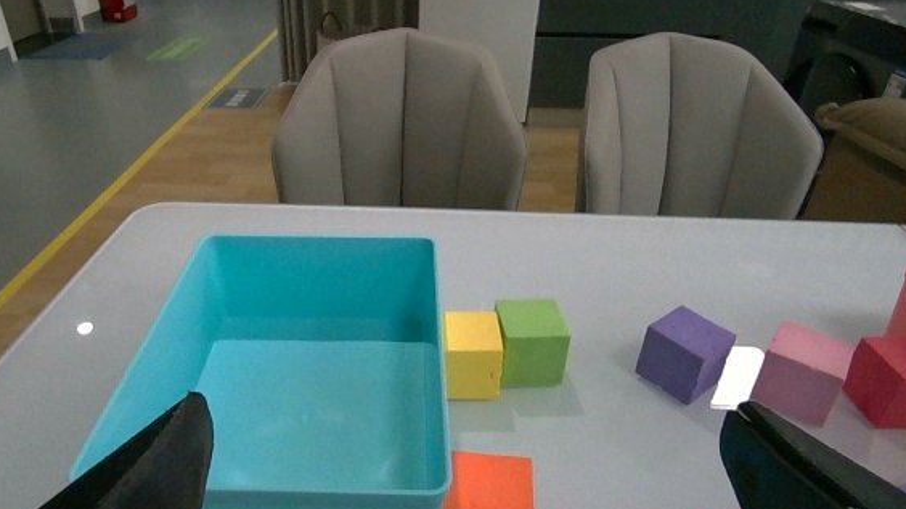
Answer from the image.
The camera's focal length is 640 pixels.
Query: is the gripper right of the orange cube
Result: No.
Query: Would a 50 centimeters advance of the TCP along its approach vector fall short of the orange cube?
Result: No.
